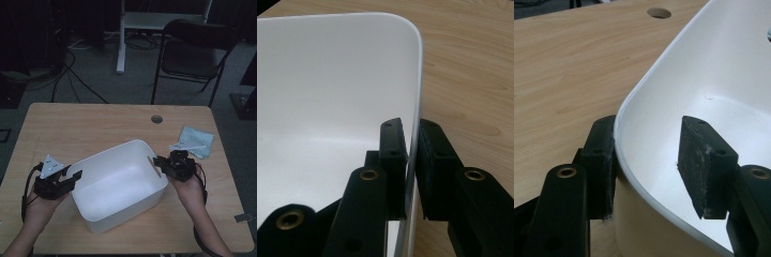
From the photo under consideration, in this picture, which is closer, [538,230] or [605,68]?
[538,230]

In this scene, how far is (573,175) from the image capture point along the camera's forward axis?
6.7 centimetres

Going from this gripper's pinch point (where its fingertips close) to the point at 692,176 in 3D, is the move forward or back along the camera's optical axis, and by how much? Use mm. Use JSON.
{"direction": "back", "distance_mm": 24}

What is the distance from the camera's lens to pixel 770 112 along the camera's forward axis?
0.281m

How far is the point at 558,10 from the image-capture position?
66.00 inches

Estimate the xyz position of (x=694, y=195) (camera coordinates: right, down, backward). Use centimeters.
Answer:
(1.9, 2.5, -8.8)

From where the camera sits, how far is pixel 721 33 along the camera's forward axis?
246mm

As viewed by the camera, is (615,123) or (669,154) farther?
(669,154)

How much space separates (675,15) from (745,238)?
1.597 feet

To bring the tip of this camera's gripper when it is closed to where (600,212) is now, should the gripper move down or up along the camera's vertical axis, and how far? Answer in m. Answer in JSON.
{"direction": "down", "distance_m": 0.020}

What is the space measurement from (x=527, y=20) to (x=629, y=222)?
43.8cm

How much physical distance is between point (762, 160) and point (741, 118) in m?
0.053

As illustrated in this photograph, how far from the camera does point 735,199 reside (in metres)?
0.072

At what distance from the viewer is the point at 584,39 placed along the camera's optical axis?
1.267ft

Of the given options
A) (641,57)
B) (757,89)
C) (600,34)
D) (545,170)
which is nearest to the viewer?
(545,170)

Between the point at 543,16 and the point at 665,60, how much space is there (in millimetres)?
363

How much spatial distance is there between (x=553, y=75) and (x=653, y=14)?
0.264 metres

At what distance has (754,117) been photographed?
11.04 inches

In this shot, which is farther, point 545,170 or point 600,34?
point 600,34

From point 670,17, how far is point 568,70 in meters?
0.254

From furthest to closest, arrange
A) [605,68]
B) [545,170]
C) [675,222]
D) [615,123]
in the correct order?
[605,68], [545,170], [615,123], [675,222]

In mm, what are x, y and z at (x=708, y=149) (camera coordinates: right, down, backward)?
(21, 7, -77)

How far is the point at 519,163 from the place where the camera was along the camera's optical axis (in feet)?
0.751

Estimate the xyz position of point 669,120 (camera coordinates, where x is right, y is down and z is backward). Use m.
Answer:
(0.025, -0.007, -0.220)

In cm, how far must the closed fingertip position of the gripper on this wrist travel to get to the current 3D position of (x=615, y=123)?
2.3

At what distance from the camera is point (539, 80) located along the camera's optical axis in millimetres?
310

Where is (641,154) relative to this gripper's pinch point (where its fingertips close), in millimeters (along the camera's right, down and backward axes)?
(-3, 13, -70)
